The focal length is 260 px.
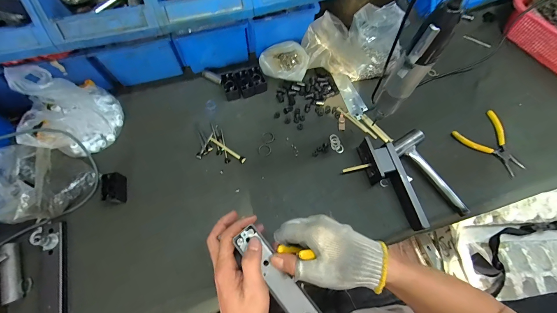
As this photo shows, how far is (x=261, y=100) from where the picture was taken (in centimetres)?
57.1

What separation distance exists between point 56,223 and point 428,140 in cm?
71.3

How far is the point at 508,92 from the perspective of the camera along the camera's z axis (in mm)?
558

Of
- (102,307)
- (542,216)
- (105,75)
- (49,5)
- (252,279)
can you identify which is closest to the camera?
(252,279)

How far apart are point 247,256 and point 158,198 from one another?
27.3 cm

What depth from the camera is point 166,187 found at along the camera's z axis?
508 mm

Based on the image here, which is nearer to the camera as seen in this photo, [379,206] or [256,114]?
[379,206]

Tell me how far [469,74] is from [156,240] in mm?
738

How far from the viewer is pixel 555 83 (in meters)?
0.587

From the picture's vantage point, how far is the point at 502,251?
1.879 ft

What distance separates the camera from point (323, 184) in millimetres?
508

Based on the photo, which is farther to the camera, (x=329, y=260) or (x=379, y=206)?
(x=379, y=206)

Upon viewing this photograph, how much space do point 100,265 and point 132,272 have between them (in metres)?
0.057

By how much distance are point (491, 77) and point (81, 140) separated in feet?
2.834

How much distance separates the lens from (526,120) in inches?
21.10

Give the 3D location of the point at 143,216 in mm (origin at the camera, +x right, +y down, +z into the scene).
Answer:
(-250, 112, 486)

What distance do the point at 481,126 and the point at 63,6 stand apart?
32.61 inches

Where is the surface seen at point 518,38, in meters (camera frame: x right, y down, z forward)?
(0.585, -0.287, 0.614)

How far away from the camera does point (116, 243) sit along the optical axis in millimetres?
467

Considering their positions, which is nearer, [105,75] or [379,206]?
[379,206]

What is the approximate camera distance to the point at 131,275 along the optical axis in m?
0.452

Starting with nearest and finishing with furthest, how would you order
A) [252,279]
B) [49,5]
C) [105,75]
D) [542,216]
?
[252,279]
[49,5]
[105,75]
[542,216]

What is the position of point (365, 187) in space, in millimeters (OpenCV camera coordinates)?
(169, 60, 500)
